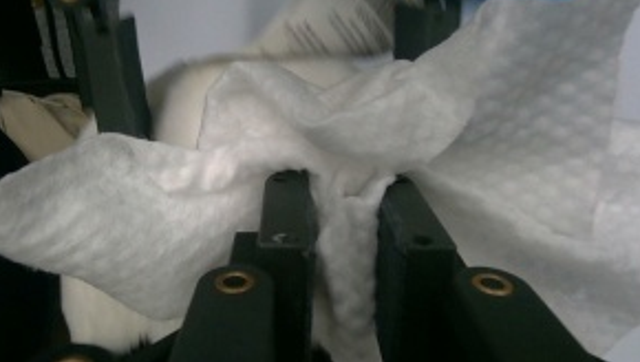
[request] Can you tell how far the wet wipe at [482, 113] is from the camera? Report lengths in mm.
[reply] Around 84 millimeters
[request] From this vantage point, how far off is pixel [93, 89]? Report lengths in mm.
[reply] Around 97 millimeters
[request] What's the distance to pixel [608, 327] from the camera position? Report lengths in mm.
[reply] Around 110 millimeters
[request] Distance of pixel [513, 133] from the lens? Report lengths in mm.
[reply] Around 87 millimeters
[request] Checking: how far is pixel [93, 89] from the wet wipe at [482, 113]? Report lengths in mm.
[reply] Around 76 millimeters
[request] depth of pixel [380, 241]
Report lengths in mm.
[reply] Around 88 millimeters
